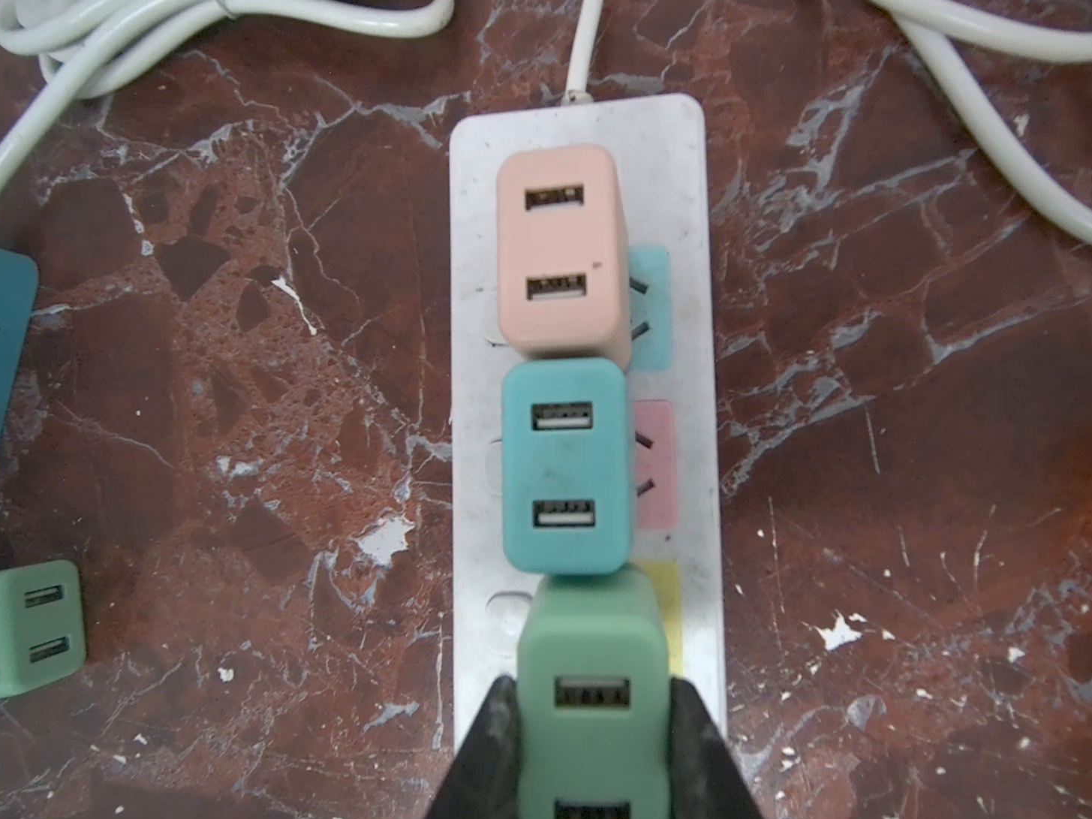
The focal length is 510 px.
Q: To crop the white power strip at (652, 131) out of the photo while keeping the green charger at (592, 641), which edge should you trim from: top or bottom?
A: Top
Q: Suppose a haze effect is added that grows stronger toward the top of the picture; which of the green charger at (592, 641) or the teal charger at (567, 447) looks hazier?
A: The teal charger
